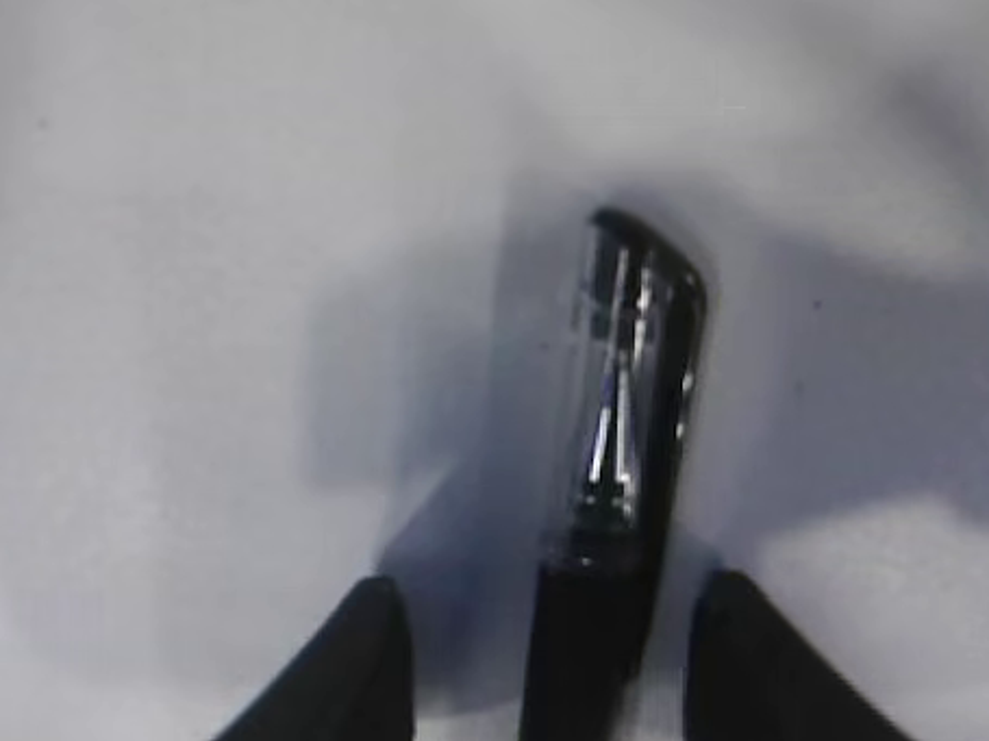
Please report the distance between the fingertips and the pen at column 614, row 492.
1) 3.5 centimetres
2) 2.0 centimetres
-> 2
